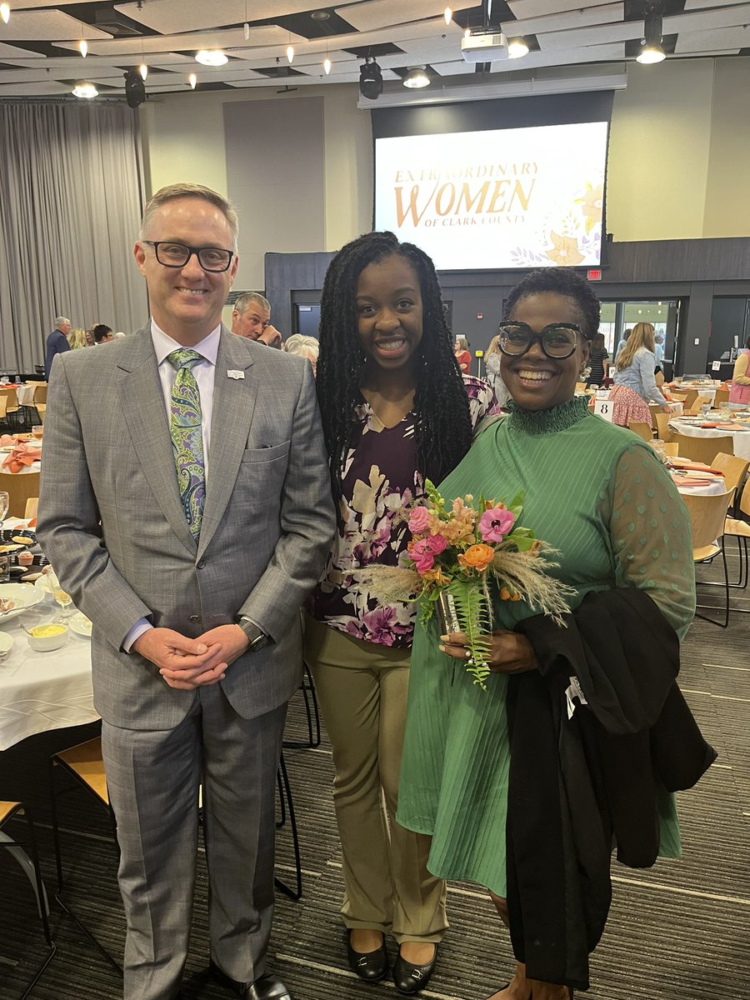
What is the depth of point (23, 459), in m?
4.40
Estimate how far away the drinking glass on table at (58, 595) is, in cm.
225.0
